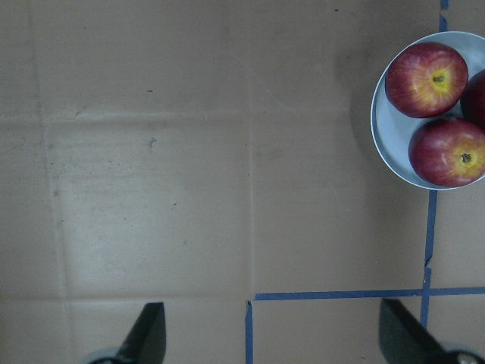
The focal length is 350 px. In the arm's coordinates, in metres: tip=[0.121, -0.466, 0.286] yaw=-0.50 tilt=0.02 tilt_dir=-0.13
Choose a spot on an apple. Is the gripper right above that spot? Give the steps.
Apple: pixel (427, 77)
Spot straight below the gripper: (251, 206)
Gap right in the picture ≈ 0.178 m
Gap up in the picture ≈ 0.139 m
Picture right, in the arm's axes = (cos(yaw), sin(yaw)) = (cos(-0.50), sin(-0.50)) = (0.878, -0.479)
Picture up, in the arm's axes = (-sin(yaw), cos(yaw)) = (0.479, 0.878)
Move = gap right * picture right + gap up * picture up = 0.178 * (0.878, -0.479) + 0.139 * (0.479, 0.878) = (0.223, 0.037) m
Target = tip + move = (0.121, -0.466) + (0.223, 0.037) = (0.344, -0.429) m
Length of the move = sqrt(0.223^2 + 0.037^2) = 0.226 m
Lined up (within 0.02 m)? 0.226 >= 0.02, so no
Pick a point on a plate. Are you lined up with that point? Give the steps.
Plate: pixel (392, 129)
Spot straight below the gripper: (251, 206)
Gap right in the picture ≈ 0.172 m
Gap up in the picture ≈ 0.092 m
Picture right, in the arm's axes = (cos(yaw), sin(yaw)) = (cos(-0.50), sin(-0.50)) = (0.878, -0.479)
Picture up, in the arm's axes = (-sin(yaw), cos(yaw)) = (0.479, 0.878)
Move = gap right * picture right + gap up * picture up = 0.172 * (0.878, -0.479) + 0.092 * (0.479, 0.878) = (0.195, -0.002) m
Target = tip + move = (0.121, -0.466) + (0.195, -0.002) = (0.316, -0.468) m
Length of the move = sqrt(0.195^2 + (-0.002)^2) = 0.195 m
Lined up (within 0.02 m)? 0.195 >= 0.02, so no
